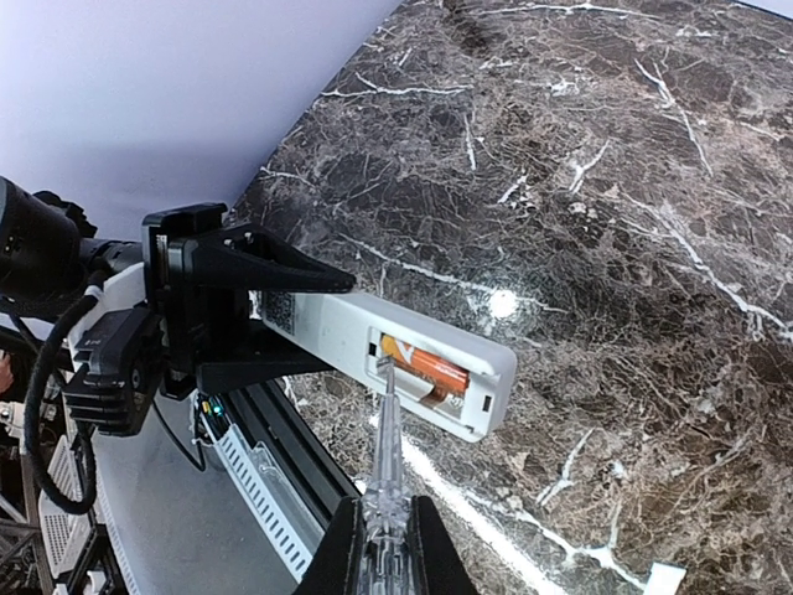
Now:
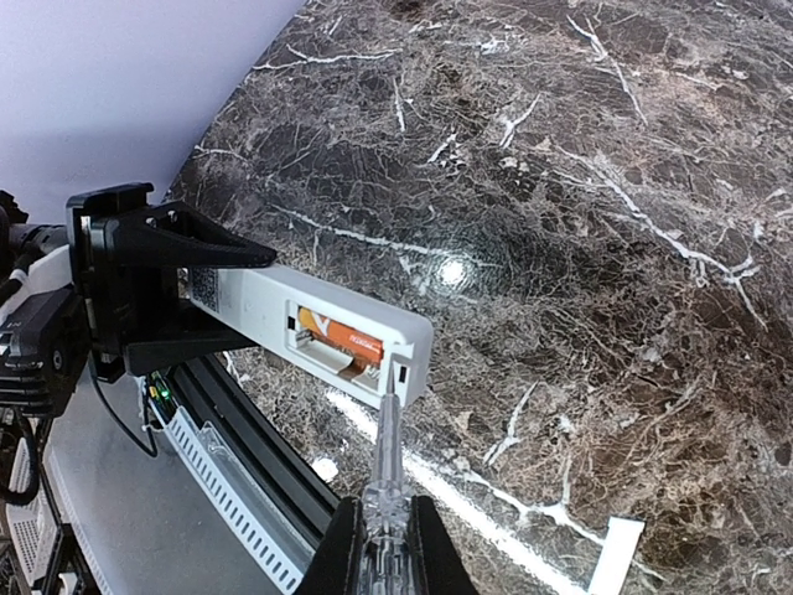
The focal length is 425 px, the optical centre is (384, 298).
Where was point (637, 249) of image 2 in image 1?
[698, 301]
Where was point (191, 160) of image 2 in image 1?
[257, 181]
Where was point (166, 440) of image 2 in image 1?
[216, 455]
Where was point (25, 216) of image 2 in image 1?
[94, 229]
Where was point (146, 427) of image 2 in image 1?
[196, 440]
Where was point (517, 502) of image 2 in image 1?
[565, 543]
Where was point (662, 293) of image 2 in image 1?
[719, 345]
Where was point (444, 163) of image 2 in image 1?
[514, 204]
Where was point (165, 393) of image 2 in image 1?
[217, 409]
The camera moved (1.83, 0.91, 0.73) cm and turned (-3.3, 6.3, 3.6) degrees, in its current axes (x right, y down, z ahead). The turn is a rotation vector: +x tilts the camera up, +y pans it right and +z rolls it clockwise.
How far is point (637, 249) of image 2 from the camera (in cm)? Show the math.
In image 1: (698, 301)
Lens distortion: too large to triangulate
Depth: about 28.6 cm
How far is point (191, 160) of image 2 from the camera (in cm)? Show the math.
In image 1: (257, 181)
Lens distortion: too large to triangulate
Depth: about 60.6 cm
